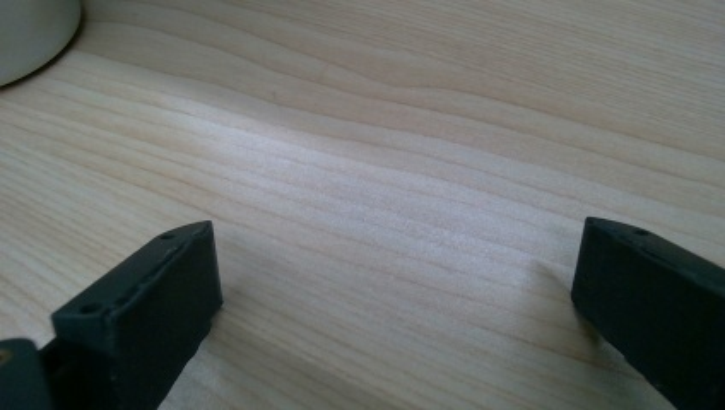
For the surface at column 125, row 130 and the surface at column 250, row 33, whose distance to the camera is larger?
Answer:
The surface at column 250, row 33, it's more distant.
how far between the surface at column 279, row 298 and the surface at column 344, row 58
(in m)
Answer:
approx 0.091 m
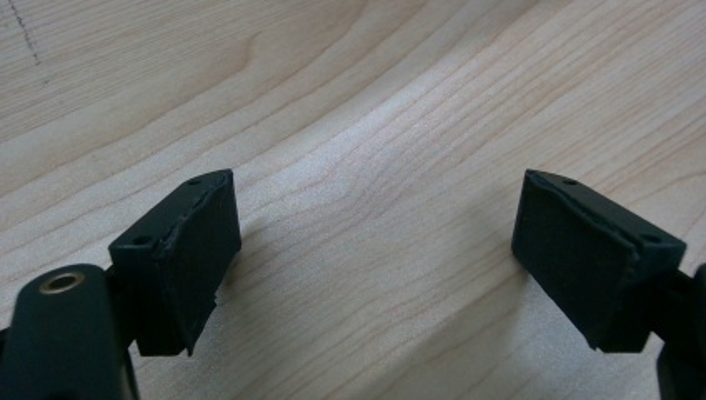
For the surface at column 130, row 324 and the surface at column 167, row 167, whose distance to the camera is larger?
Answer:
The surface at column 167, row 167, it's more distant.
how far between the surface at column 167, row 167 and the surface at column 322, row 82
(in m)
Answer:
approx 0.059 m
